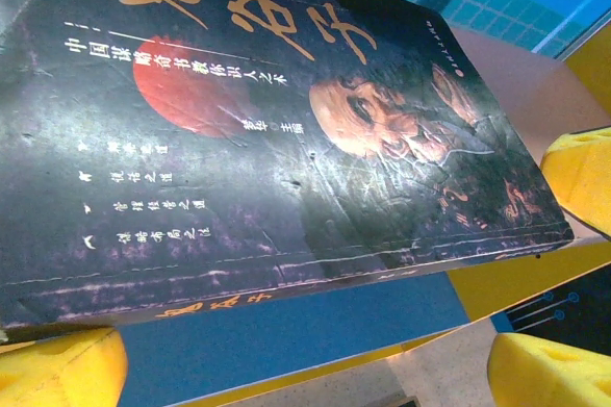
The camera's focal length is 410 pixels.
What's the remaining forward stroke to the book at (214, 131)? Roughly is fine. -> Estimated 4 centimetres.
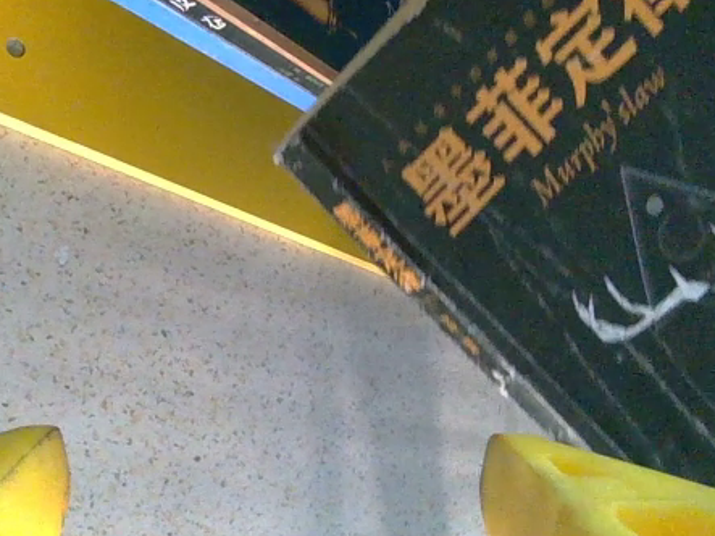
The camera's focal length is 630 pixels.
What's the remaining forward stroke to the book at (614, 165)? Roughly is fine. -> Estimated 11 centimetres.
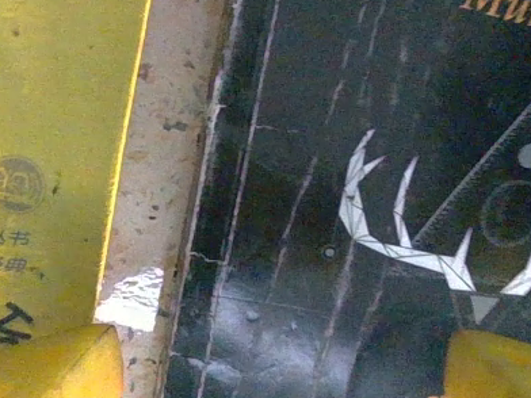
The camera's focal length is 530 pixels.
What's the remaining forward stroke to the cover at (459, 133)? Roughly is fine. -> Estimated 4 centimetres.
